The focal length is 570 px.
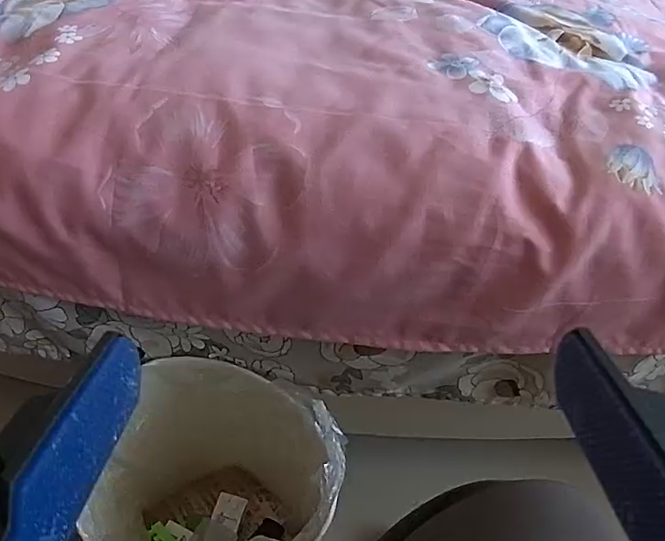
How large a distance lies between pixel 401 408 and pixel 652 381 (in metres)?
0.317

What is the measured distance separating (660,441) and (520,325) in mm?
357

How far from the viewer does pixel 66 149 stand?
1.258 feet

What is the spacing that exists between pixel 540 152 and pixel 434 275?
0.409ft

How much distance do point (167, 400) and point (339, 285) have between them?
0.895ft

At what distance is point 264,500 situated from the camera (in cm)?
70.0

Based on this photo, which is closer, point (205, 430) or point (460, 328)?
point (460, 328)

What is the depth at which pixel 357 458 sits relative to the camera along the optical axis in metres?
0.785

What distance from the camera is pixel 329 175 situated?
15.23 inches

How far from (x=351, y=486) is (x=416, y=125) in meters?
0.545

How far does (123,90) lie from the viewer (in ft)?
1.317

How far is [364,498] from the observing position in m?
0.743

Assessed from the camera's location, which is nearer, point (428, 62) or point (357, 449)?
point (428, 62)

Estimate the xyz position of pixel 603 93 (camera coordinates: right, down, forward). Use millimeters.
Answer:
(258, -161, 472)

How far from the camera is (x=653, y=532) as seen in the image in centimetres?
7.1

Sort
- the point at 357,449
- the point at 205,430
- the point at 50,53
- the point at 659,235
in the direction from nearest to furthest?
the point at 659,235 < the point at 50,53 < the point at 205,430 < the point at 357,449

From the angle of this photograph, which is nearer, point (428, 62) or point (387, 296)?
point (387, 296)

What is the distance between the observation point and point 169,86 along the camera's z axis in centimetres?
40.5

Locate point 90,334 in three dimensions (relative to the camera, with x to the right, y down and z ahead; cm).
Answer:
(-22.9, 6.6, 49.9)

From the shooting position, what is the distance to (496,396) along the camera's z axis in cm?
53.6

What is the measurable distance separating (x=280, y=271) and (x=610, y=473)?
1.091ft

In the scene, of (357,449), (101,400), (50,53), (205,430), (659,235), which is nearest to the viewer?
(101,400)

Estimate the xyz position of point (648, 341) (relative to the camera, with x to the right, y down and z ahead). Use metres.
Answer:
(0.274, 0.070, 0.435)
